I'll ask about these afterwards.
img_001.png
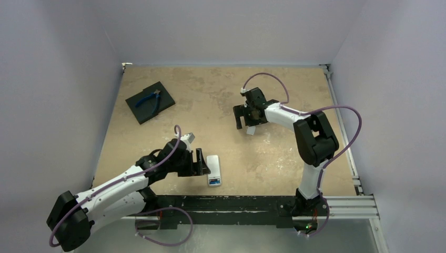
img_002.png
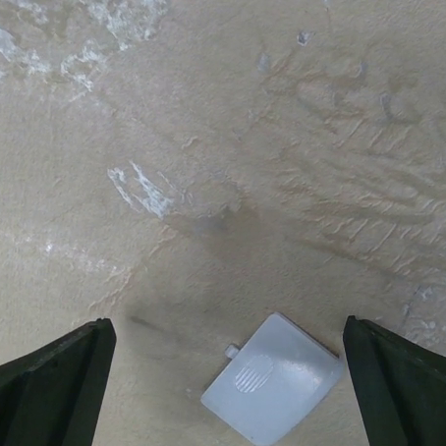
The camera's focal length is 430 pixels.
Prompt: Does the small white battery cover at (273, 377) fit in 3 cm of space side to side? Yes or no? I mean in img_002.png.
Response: no

